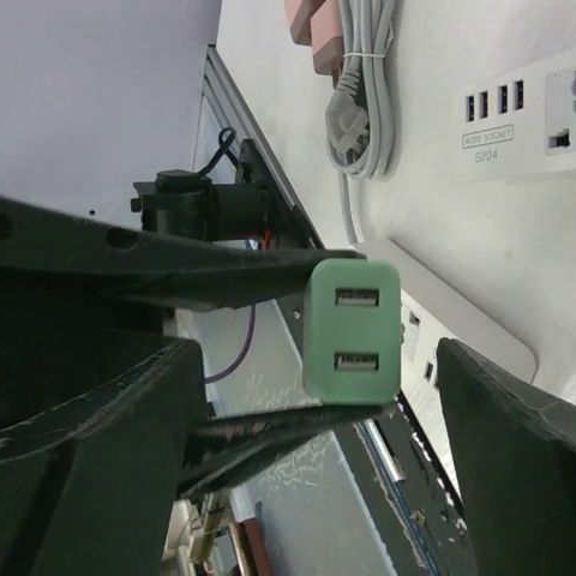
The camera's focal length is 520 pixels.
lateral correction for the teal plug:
right
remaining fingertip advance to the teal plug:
1 cm
